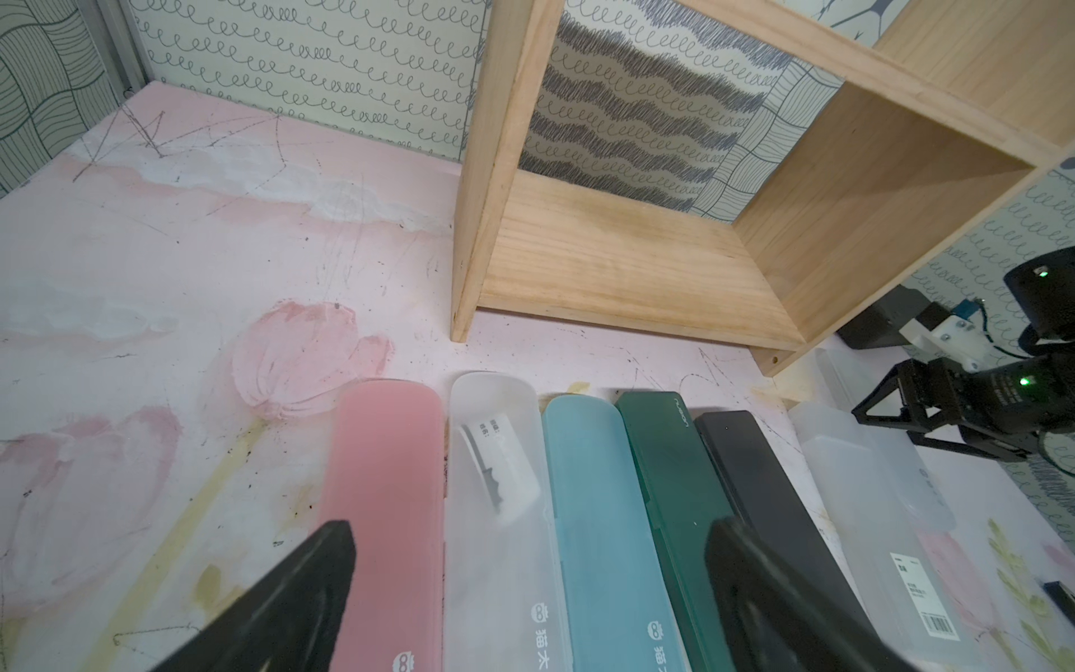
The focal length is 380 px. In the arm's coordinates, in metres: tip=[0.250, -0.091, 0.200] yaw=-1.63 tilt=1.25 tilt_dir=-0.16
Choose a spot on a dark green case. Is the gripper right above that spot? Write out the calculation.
Dark green case: pixel (685, 498)
Where the gripper would land: (442, 637)
Error right in the picture ≈ 0.177 m
Error up in the picture ≈ 0.087 m
Picture right, in the arm's axes = (cos(yaw), sin(yaw)) = (cos(-1.63), sin(-1.63)) = (-0.059, -0.998)
Picture up, in the arm's axes = (-sin(yaw), cos(yaw)) = (0.998, -0.059)
Move = error right × picture right + error up × picture up = 0.177 × (-0.059, -0.998) + 0.087 × (0.998, -0.059) = (0.076, -0.182) m
Target = tip + move = (0.250, -0.091) + (0.076, -0.182) = (0.326, -0.273) m
Length of the move = √(0.076² + (-0.182)²) = 0.197 m
Lined up (within 0.02 m)? 0.197 ≥ 0.02, so no
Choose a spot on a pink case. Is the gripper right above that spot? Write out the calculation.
Pink case: pixel (386, 460)
Where the gripper would land: (442, 637)
Error right in the picture ≈ -0.053 m
Error up in the picture ≈ 0.088 m
Picture right, in the arm's axes = (cos(yaw), sin(yaw)) = (cos(-1.63), sin(-1.63)) = (-0.059, -0.998)
Picture up, in the arm's axes = (-sin(yaw), cos(yaw)) = (0.998, -0.059)
Move = error right × picture right + error up × picture up = -0.053 × (-0.059, -0.998) + 0.088 × (0.998, -0.059) = (0.091, 0.048) m
Target = tip + move = (0.250, -0.091) + (0.091, 0.048) = (0.341, -0.043) m
Length of the move = √(0.091² + 0.048²) = 0.103 m
Lined up (within 0.02 m)? 0.103 ≥ 0.02, so no
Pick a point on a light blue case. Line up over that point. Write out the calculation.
Light blue case: pixel (621, 621)
Where the gripper would land: (442, 637)
Error right in the picture ≈ 0.112 m
Error up in the picture ≈ 0.010 m
Picture right, in the arm's axes = (cos(yaw), sin(yaw)) = (cos(-1.63), sin(-1.63)) = (-0.059, -0.998)
Picture up, in the arm's axes = (-sin(yaw), cos(yaw)) = (0.998, -0.059)
Move = error right × picture right + error up × picture up = 0.112 × (-0.059, -0.998) + 0.010 × (0.998, -0.059) = (0.003, -0.112) m
Target = tip + move = (0.250, -0.091) + (0.003, -0.112) = (0.253, -0.203) m
Length of the move = √(0.003² + (-0.112)²) = 0.112 m
Lined up before the move (within 0.02 m)? 0.112 ≥ 0.02, so no
